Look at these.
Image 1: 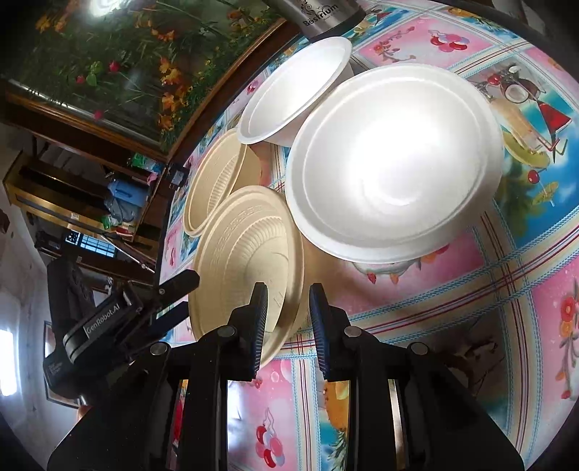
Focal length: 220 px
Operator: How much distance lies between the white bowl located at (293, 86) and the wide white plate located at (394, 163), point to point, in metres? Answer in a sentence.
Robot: The vector from the white bowl located at (293, 86) to the wide white plate located at (394, 163) has a length of 0.171 m.
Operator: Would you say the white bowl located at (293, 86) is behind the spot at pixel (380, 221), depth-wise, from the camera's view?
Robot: Yes.
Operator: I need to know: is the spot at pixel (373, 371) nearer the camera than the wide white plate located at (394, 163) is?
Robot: Yes.
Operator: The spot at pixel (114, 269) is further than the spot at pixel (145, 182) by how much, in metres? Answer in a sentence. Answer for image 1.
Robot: Along the optical axis, the spot at pixel (114, 269) is offset behind the spot at pixel (145, 182) by 1.438 m.
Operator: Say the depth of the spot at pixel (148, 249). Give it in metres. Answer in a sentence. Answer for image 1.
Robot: By my estimate, the spot at pixel (148, 249) is 2.030 m from the camera.
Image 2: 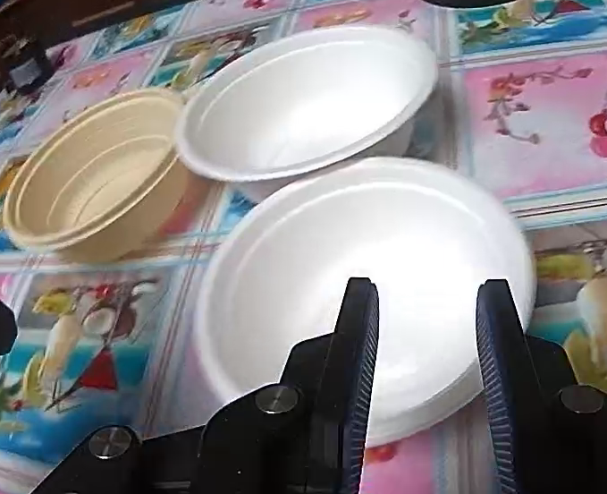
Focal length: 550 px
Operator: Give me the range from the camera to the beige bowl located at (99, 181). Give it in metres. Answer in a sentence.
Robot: Seen from the camera, the beige bowl located at (99, 181) lies at a depth of 0.391 m.
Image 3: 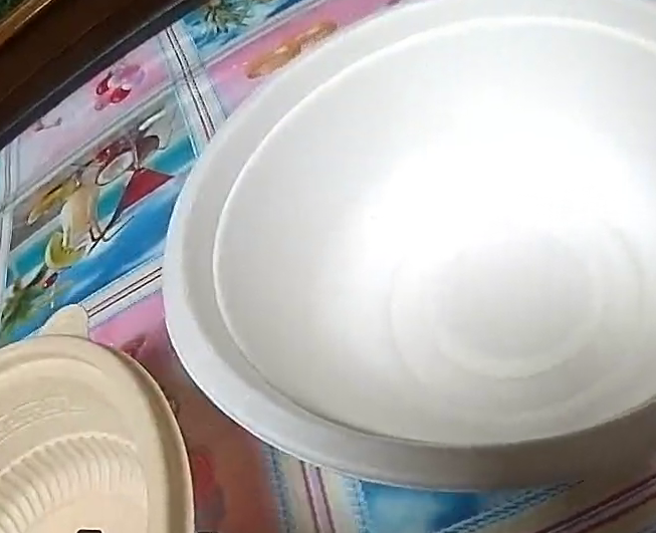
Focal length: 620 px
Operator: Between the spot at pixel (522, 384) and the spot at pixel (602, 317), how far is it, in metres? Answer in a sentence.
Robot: The Euclidean distance from the spot at pixel (602, 317) to the spot at pixel (522, 384) measures 0.028 m.
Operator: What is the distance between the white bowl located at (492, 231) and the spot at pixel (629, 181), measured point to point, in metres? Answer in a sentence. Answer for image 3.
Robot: The 3D distance between the white bowl located at (492, 231) and the spot at pixel (629, 181) comes to 0.044 m.
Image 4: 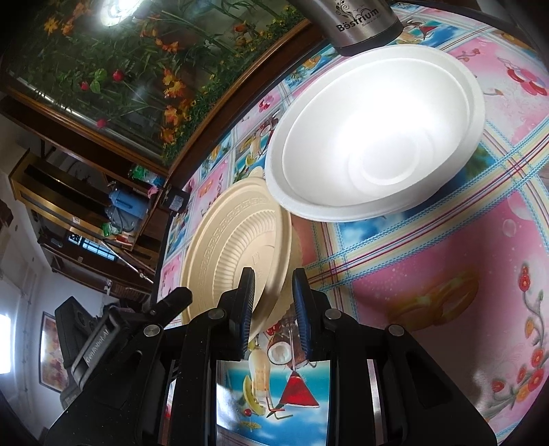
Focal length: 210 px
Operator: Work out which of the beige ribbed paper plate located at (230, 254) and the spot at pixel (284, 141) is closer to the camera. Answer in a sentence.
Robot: Of the beige ribbed paper plate located at (230, 254) and the spot at pixel (284, 141), the shallower in depth is the spot at pixel (284, 141).
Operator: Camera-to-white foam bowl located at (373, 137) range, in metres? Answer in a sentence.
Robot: Relative to the camera, the white foam bowl located at (373, 137) sits at a depth of 0.144 m.
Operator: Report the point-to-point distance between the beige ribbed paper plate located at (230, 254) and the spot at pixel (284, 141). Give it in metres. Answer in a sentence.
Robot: The direct distance between the beige ribbed paper plate located at (230, 254) and the spot at pixel (284, 141) works out to 0.117 m.
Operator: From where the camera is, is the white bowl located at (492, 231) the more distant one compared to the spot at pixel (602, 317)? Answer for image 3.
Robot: Yes.
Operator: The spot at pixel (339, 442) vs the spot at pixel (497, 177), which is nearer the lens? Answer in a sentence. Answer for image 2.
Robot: Between the spot at pixel (339, 442) and the spot at pixel (497, 177), the one closer to the camera is the spot at pixel (339, 442).
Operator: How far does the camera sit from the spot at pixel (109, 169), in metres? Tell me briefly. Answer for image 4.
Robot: The spot at pixel (109, 169) sits 1.157 m from the camera.
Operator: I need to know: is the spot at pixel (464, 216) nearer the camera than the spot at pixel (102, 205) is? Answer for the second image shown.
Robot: Yes.
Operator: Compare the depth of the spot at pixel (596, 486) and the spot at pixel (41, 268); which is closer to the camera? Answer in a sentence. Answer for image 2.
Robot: Checking the spot at pixel (596, 486) against the spot at pixel (41, 268), the one with less depth is the spot at pixel (596, 486).
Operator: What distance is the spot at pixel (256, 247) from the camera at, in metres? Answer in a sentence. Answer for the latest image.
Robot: The spot at pixel (256, 247) appears at a camera distance of 0.187 m.
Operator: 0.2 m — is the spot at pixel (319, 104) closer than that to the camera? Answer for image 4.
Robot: Yes.
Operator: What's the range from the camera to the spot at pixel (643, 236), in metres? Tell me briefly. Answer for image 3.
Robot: The depth of the spot at pixel (643, 236) is 0.152 m.
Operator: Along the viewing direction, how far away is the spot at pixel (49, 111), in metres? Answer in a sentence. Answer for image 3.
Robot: From the lens, the spot at pixel (49, 111) is about 0.405 m away.
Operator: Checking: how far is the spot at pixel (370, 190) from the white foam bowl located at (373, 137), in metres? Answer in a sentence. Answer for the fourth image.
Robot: In the real scene, the spot at pixel (370, 190) and the white foam bowl located at (373, 137) are separated by 0.049 m, point to point.
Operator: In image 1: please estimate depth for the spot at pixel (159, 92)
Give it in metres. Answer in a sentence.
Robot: The camera is separated from the spot at pixel (159, 92) by 0.916 m.
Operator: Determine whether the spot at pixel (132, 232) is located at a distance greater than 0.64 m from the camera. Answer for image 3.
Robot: No.
